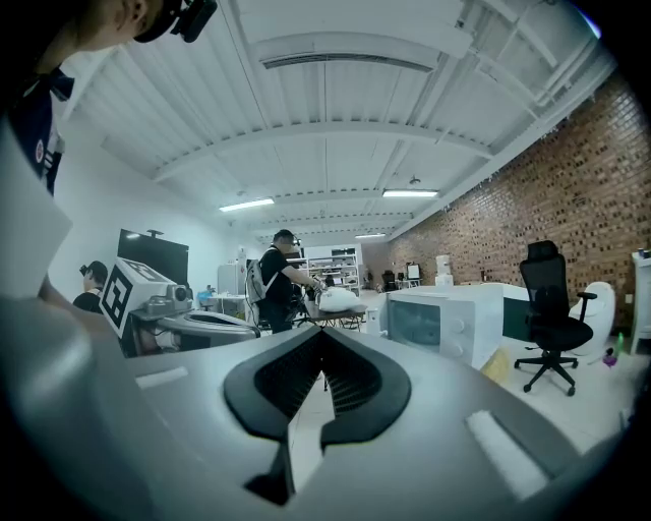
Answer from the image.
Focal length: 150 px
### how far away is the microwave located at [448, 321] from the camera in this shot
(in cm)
Maybe 37.8 centimetres.

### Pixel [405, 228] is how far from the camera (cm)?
I'd estimate 449.9 centimetres.

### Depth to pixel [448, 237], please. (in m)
3.083 metres, roughly.

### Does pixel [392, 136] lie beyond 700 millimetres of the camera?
yes

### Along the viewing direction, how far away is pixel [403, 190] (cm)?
The depth is 253.3 centimetres.

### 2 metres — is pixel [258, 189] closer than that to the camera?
no

